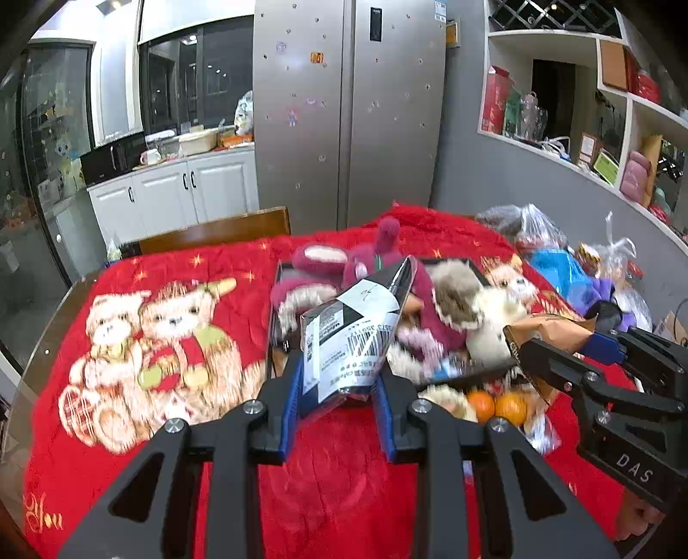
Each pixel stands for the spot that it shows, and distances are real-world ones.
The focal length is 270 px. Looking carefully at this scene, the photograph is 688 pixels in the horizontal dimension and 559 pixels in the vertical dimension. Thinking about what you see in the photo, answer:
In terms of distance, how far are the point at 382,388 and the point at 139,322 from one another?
1.273 ft

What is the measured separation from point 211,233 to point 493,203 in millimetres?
1041

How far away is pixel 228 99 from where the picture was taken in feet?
4.772

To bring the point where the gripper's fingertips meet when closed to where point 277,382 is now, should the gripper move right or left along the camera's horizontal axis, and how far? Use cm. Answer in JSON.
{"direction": "left", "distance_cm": 2.2}

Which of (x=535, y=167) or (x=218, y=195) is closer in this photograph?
(x=535, y=167)

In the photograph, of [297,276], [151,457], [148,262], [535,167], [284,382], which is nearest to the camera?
[151,457]

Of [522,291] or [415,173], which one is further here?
[415,173]

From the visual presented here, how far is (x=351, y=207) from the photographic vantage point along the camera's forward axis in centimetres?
128.2

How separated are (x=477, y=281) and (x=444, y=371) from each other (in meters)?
0.131

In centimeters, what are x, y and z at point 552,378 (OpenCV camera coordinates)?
(10.8, 4.6, 9.4)

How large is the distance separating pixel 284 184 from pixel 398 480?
1.208m

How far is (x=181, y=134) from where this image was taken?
1465 mm

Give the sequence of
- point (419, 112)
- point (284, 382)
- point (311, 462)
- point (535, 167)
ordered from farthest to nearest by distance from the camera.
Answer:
point (419, 112) > point (535, 167) > point (311, 462) > point (284, 382)

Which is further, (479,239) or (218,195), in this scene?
(218,195)

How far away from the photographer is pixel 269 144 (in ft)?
3.340

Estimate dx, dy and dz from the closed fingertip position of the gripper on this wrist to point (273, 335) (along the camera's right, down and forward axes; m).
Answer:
(-0.071, 0.018, 0.152)

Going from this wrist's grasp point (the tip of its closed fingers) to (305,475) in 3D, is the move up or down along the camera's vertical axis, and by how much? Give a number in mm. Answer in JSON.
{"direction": "down", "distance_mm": 130}

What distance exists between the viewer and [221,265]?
43.0 cm

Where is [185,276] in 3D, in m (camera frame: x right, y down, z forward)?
(-0.262, -0.020, 0.402)

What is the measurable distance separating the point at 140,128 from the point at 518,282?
2.356 metres

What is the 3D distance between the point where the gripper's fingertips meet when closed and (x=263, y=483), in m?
0.159

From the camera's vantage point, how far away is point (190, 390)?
0.246 m

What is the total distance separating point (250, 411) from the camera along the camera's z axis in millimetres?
75

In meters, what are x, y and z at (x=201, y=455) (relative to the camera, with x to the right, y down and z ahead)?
(-0.042, 0.052, 0.062)

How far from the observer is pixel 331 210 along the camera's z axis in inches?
50.37

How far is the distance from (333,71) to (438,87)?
1.684ft

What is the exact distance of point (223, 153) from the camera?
1.329 meters
